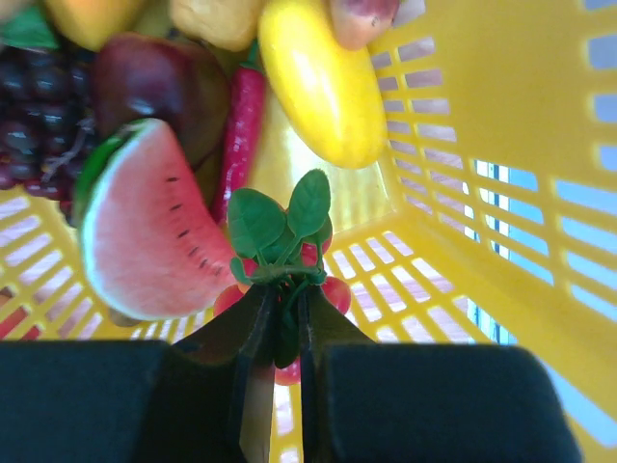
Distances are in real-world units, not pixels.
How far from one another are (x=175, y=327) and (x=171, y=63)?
6.85 inches

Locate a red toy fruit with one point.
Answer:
(333, 289)

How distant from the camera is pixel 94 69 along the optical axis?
7.91 inches

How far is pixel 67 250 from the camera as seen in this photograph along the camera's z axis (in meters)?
0.277

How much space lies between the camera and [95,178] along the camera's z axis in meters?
0.181

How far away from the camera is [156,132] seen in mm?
189

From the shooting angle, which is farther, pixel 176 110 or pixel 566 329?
pixel 176 110

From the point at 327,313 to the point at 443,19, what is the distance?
14.1 centimetres

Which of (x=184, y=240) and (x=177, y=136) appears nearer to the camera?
(x=177, y=136)

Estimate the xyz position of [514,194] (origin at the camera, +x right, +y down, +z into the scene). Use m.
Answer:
(0.092, -0.015, 0.163)

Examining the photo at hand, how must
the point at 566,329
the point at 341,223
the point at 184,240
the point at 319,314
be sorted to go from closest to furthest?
the point at 319,314 < the point at 566,329 < the point at 184,240 < the point at 341,223

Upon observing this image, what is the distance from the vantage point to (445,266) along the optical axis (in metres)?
0.232

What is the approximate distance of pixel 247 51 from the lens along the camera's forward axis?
0.804 feet

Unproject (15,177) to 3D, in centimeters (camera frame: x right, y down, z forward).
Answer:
(-17.9, -3.1, 22.9)

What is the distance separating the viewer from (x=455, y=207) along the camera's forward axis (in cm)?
22.7

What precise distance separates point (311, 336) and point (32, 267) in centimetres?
24.8

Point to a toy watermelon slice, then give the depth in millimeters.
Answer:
(145, 241), 207 millimeters

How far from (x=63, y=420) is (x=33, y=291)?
0.264 m

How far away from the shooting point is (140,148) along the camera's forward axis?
0.184 metres
